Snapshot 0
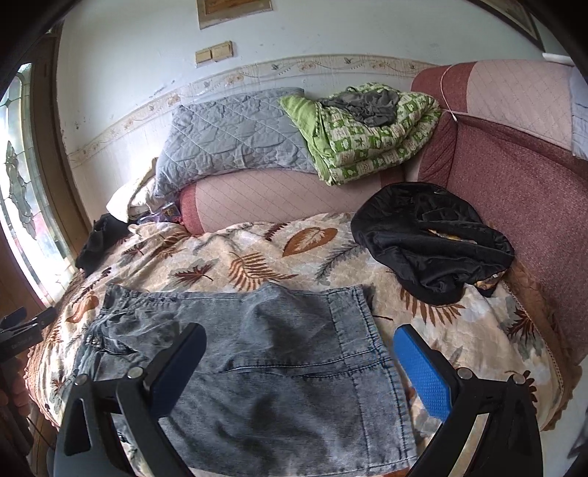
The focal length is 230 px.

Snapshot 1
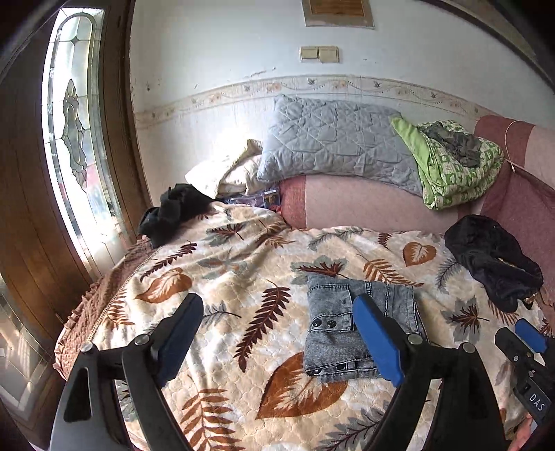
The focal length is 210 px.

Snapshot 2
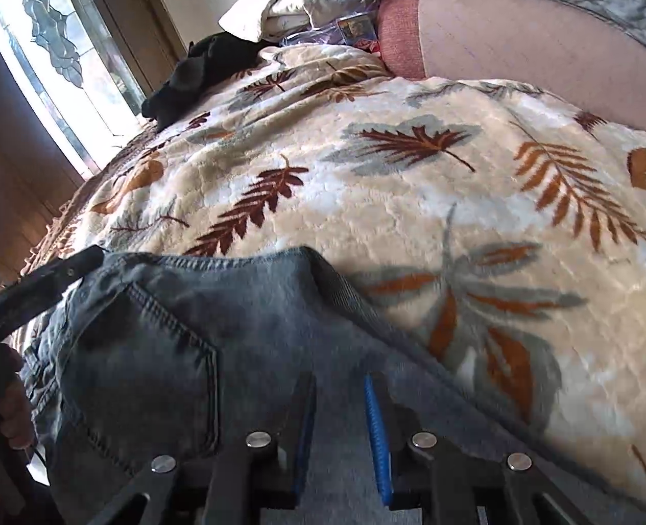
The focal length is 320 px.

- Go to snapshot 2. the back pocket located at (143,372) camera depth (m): 0.167
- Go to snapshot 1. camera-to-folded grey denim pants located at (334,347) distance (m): 0.284
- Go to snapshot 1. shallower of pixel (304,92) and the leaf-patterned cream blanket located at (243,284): leaf-patterned cream blanket located at (243,284)
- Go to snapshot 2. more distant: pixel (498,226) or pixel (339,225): pixel (339,225)
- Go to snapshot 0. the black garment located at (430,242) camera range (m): 0.421
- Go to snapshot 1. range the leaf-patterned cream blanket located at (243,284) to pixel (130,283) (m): 0.337
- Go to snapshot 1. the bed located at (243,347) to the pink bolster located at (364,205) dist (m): 0.600
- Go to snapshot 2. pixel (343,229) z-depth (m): 0.240
